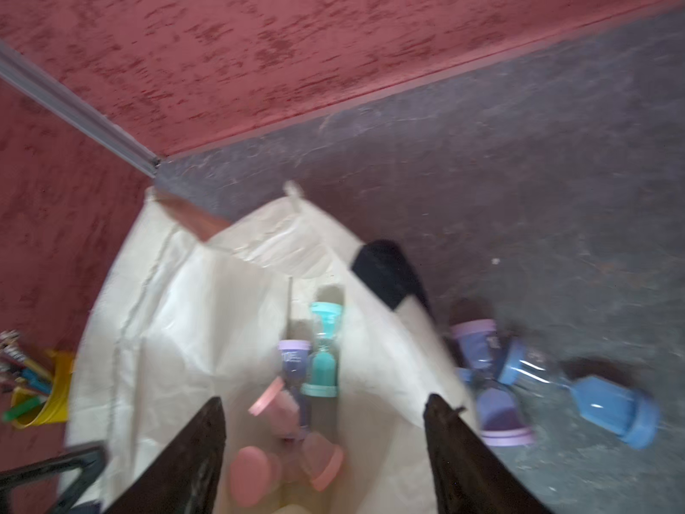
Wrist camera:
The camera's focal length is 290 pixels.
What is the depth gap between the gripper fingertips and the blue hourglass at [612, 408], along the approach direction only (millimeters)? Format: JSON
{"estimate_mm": 94}

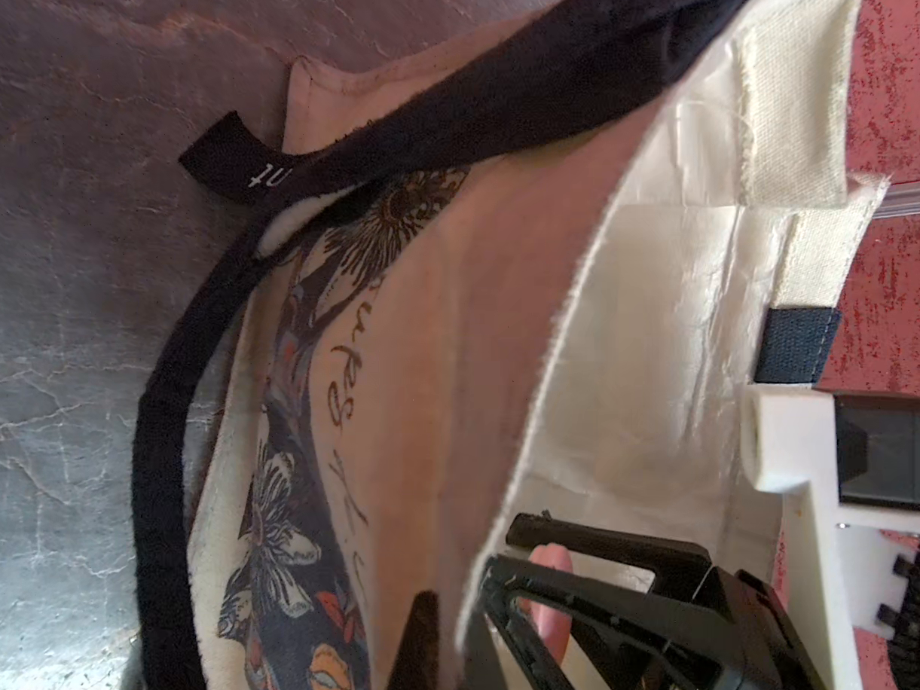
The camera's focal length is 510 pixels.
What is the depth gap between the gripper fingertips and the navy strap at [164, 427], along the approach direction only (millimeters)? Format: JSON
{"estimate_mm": 121}

